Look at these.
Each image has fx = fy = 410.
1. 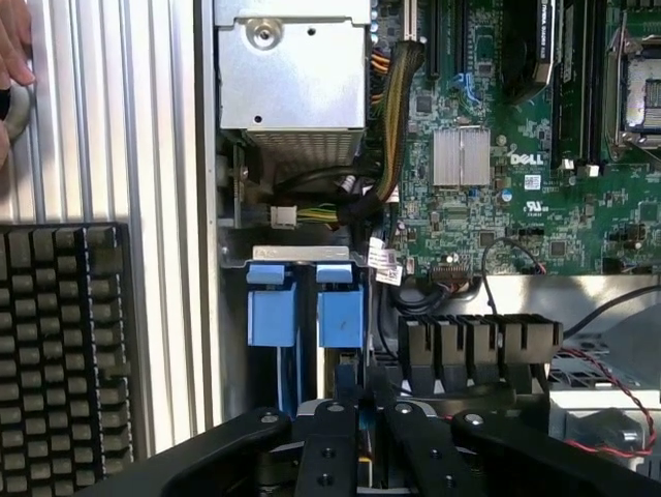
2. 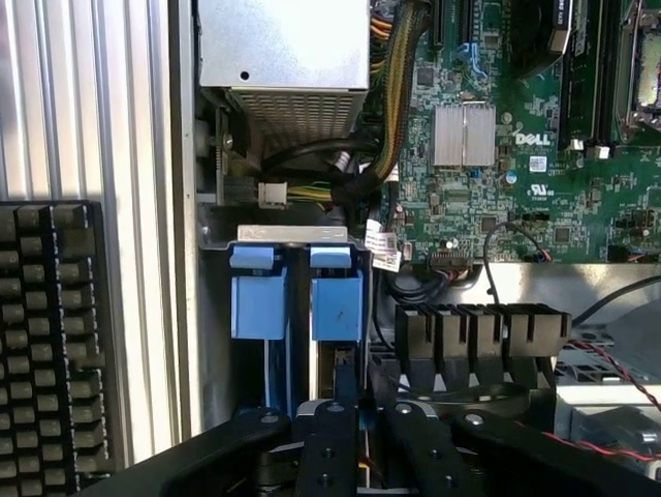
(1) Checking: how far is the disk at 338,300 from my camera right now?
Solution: Its depth is about 168 mm.
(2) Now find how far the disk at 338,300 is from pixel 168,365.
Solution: My estimate is 228 mm.
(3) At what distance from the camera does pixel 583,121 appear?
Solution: The depth is 278 mm.
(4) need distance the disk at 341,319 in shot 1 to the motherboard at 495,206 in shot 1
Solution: Best guess: 198 mm.
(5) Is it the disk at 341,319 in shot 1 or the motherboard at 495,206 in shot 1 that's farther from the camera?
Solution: It would be the motherboard.
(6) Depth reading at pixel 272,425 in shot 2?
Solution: 99 mm or so.
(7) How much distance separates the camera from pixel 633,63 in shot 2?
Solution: 296 mm, roughly.
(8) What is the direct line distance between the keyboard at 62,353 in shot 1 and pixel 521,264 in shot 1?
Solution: ~374 mm
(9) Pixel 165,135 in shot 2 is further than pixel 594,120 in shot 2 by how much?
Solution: I'd say 46 mm.
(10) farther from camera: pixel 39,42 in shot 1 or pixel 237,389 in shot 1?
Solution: The farther one is pixel 39,42 in shot 1.
